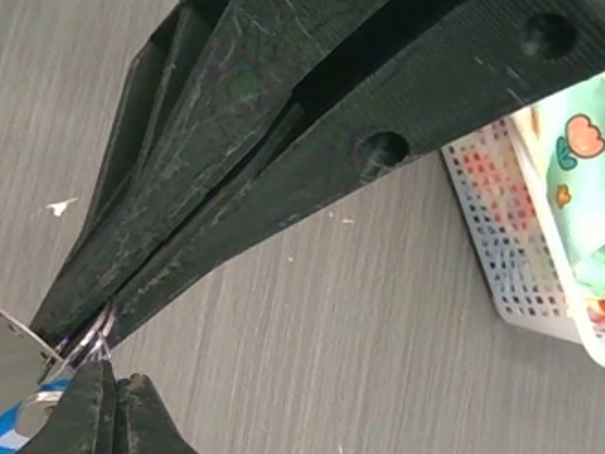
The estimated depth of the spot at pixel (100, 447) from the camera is 96 millimetres.
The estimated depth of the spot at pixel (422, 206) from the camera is 713 millimetres.
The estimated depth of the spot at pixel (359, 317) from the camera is 652 millimetres.
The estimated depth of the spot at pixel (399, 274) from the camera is 687 millimetres.
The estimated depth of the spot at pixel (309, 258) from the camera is 630 millimetres.
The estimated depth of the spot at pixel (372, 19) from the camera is 140 millimetres.
